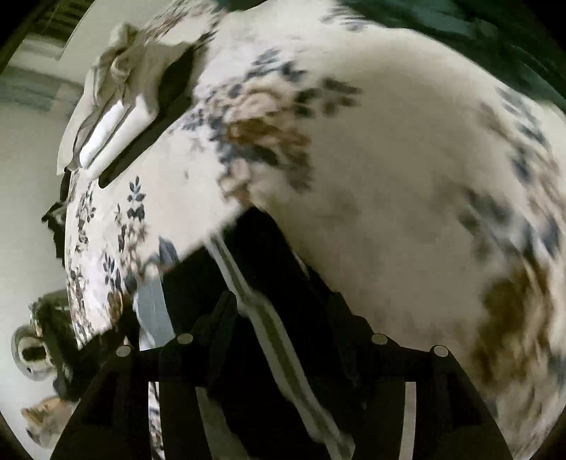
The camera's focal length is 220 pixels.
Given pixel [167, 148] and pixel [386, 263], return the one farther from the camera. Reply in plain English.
Pixel [167, 148] is the farther one.
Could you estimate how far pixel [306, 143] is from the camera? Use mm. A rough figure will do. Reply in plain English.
I'd say 216 millimeters.
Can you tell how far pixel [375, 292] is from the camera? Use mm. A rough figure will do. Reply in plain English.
Pixel [375, 292] sits about 186 millimeters away.
